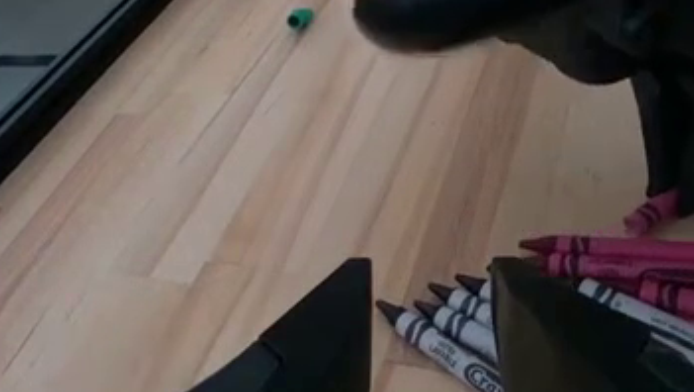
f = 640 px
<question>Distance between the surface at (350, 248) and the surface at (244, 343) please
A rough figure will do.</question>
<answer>Around 6 centimeters</answer>
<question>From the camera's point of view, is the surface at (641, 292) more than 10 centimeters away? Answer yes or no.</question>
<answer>Yes</answer>
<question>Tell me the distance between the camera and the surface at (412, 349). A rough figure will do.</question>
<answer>Around 22 centimeters</answer>
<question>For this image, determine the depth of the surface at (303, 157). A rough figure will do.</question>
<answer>Around 31 centimeters</answer>
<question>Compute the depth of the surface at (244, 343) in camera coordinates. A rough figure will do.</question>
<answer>Around 24 centimeters</answer>
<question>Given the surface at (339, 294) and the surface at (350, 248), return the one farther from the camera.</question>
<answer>The surface at (350, 248)</answer>
